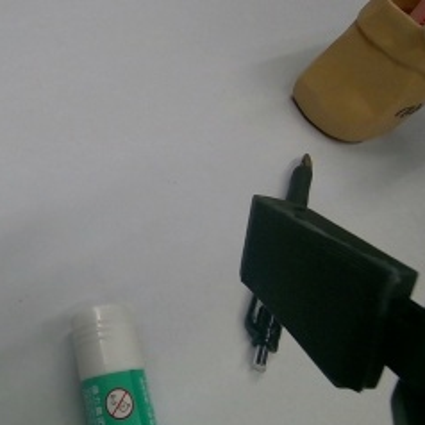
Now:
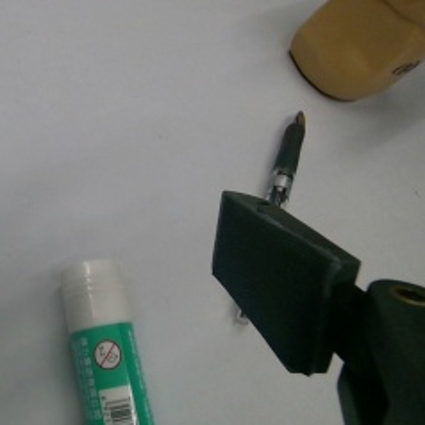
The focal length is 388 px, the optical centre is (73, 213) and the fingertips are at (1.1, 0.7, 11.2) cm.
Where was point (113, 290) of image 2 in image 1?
[124, 335]
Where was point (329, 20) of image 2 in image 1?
[328, 67]
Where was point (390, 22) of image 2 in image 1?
[388, 69]
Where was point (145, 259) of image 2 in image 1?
[156, 304]
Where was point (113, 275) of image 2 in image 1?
[123, 321]
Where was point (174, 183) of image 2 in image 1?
[183, 226]
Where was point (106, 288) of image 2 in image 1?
[116, 333]
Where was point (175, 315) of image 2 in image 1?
[189, 361]
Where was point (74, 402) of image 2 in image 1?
out of view
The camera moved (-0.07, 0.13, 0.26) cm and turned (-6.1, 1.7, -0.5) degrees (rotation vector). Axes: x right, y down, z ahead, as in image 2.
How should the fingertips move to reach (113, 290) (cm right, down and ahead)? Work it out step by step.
Same point in image 1: (124, 335)
Lens distortion: small
With the camera's turn undone = (124, 335) rotated by (6.1, -1.7, 0.5) degrees = (110, 291)
Disparity in x = 110 - 113 = -3 px, too small to triangulate
Depth by eye ≈ 15.0 cm
Right of the camera = (x - centre x) * depth / focal length = (113 - 73) * 15.0 / 388 = 1.5 cm
Down from the camera = (y - centre y) * depth / focal length = (290 - 213) * 15.0 / 388 = 3.0 cm
From the fingertips = (right, down, depth) - fingertips = (1.5, 3.0, 15.0) - (1.1, 0.7, 11.2) = (0.4, 2.3, 3.8) cm
If I closed now, would that point be between the fingertips? no
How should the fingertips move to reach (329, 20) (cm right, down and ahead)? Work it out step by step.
Same point in image 1: (328, 67)
Lens distortion: small
With the camera's turn undone = (328, 67) rotated by (6.1, -1.7, 0.5) degrees = (325, 23)
Disparity in x = 325 - 329 = -4 px, too small to triangulate
Depth by eye ≈ 24.3 cm
Right of the camera ≈ 16.3 cm
Down from the camera ≈ -12.3 cm
From the fingertips = (right, down, depth) - fingertips = (16.3, -12.3, 24.3) - (1.1, 0.7, 11.2) = (15.2, -13.0, 13.1) cm
If I closed now, would that point be between the fingertips? no
